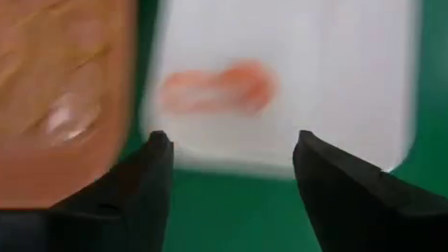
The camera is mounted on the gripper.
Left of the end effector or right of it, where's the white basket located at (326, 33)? right
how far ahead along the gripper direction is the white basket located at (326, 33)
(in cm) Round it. 15
